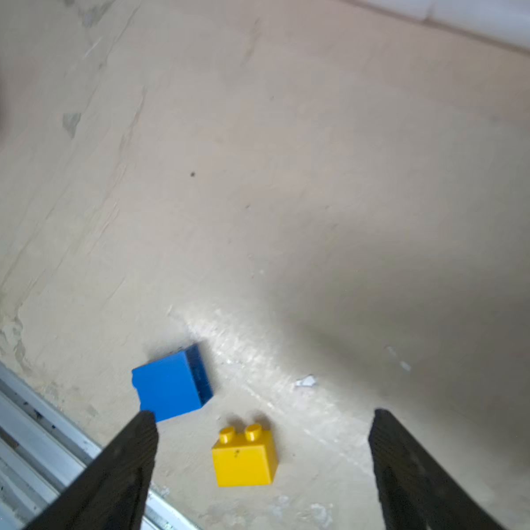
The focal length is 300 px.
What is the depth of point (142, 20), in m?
0.197
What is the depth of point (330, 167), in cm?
16.3
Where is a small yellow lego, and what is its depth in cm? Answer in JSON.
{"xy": [243, 453], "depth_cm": 15.8}
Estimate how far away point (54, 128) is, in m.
0.216
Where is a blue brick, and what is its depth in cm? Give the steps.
Position in the image: (169, 383)
Endpoints: (139, 395), (206, 373)
Span in pixels = √((206 − 139)² + (395 − 373)²) = 71 px
True span ≈ 4.0 cm
Depth = focal length × true span ÷ span in pixels = 300 × 4.0 ÷ 71 = 16.9 cm
